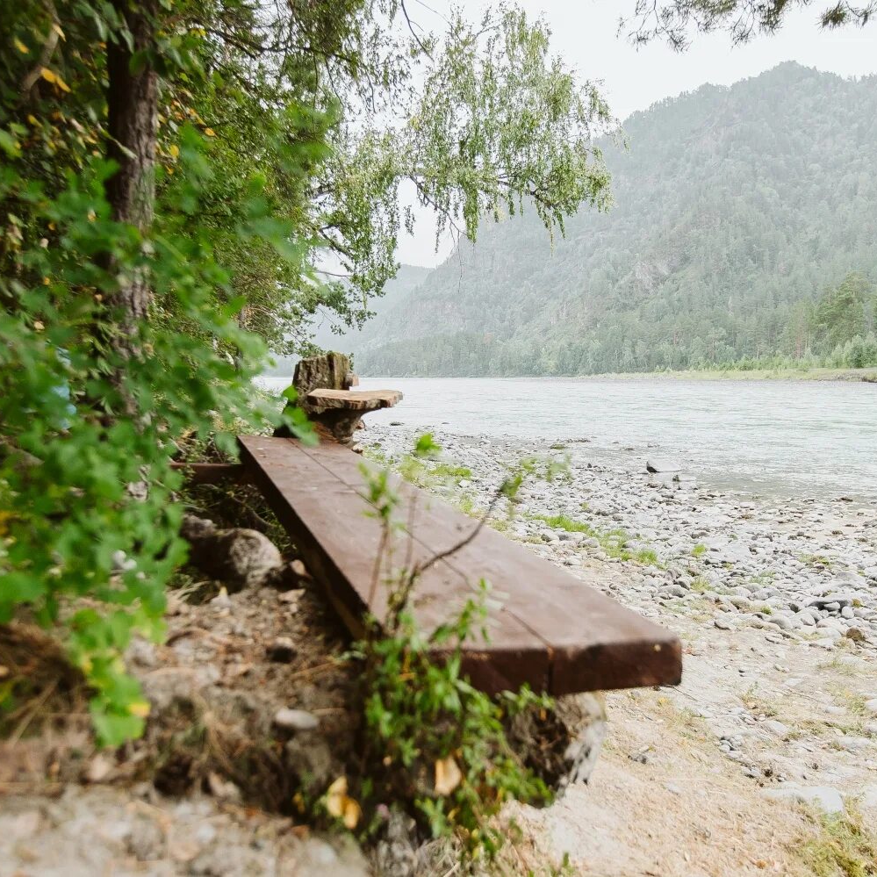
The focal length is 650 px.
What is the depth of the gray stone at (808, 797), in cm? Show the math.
Edges: (764, 789), (844, 809)
Physical span ≈ 40.5 cm
Span in the image = sqrt((844 - 764)^2 + (809 - 789)^2) = 82 px
Depth = focal length * physical span / span in the image = 650 * 40.5 / 82 = 321.0 cm
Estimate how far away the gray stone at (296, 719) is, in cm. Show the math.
Edges: (273, 716), (319, 724)
Physical span ≈ 10.3 cm
Span in the image = sqrt((319 - 273)^2 + (724 - 716)^2) = 47 px
Depth = focal length * physical span / span in the image = 650 * 10.3 / 47 = 142.4 cm
